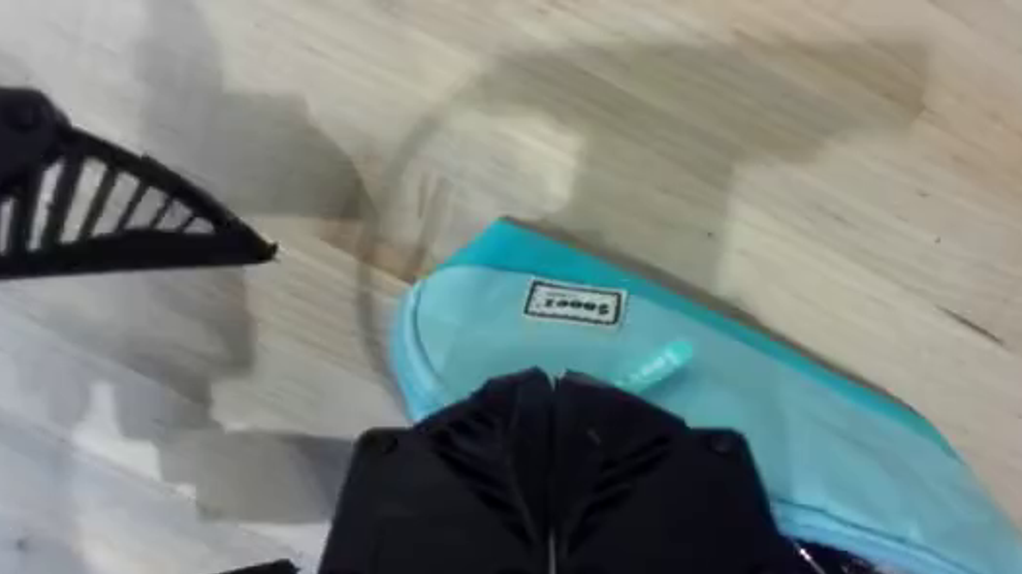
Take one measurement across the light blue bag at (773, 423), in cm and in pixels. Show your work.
Physical size ≈ 21.3 cm
Opposite edges: (403, 300), (988, 495)
Size in pixels = √((988 - 403)² + (495 - 300)²) = 617 px
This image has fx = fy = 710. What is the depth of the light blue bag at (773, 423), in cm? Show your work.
Depth = focal length · physical size / size in pixels = 710 · 21.3 / 617 = 24.5 cm
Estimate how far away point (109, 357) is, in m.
0.306
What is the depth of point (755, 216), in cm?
27.5
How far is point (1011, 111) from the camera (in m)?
0.261
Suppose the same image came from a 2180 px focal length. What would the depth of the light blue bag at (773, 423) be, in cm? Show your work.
Depth = focal length · physical size / size in pixels = 2180 · 21.3 / 617 = 75.3 cm
